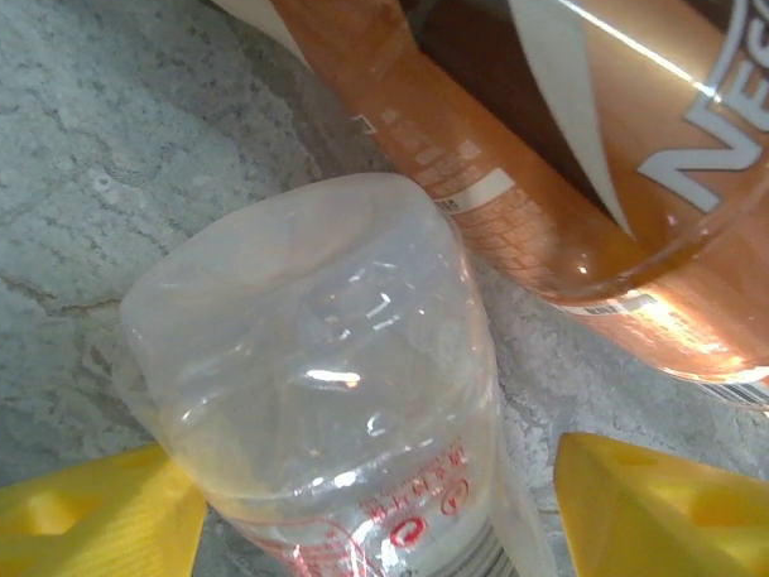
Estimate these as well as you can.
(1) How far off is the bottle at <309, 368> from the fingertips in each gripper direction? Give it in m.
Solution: left by 0.010m, up by 0.027m, back by 0.007m
